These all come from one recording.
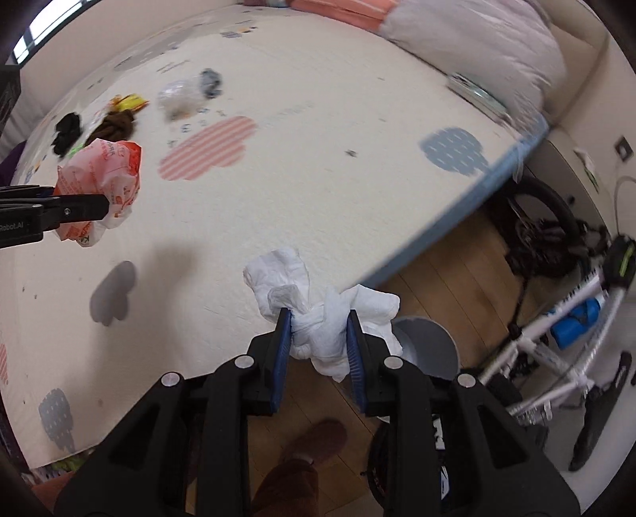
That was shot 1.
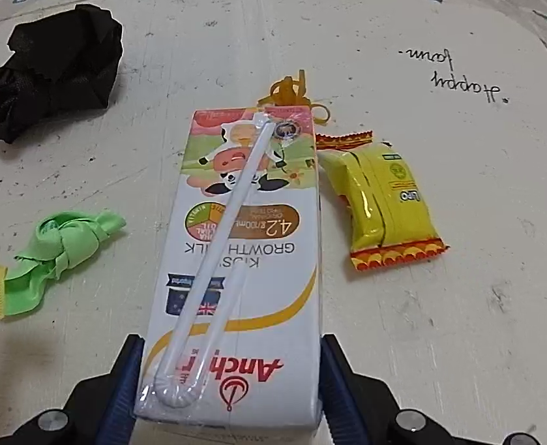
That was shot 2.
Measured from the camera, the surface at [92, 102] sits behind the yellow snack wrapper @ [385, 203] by 0.05 m.
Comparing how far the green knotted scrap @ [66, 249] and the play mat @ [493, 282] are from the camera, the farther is the play mat.
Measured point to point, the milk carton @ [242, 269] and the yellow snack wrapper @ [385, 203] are 0.12 m apart.
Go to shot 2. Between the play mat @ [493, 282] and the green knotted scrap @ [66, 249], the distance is 0.24 m.
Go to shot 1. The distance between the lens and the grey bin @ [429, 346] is 0.52 m.
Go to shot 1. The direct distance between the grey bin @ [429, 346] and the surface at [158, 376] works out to 0.55 m.
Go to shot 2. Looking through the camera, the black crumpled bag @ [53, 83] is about 0.22 m away.
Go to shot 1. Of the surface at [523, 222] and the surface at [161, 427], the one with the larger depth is the surface at [523, 222].
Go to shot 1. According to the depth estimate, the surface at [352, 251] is 0.25 m from the camera.
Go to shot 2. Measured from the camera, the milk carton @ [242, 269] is 0.11 m away.
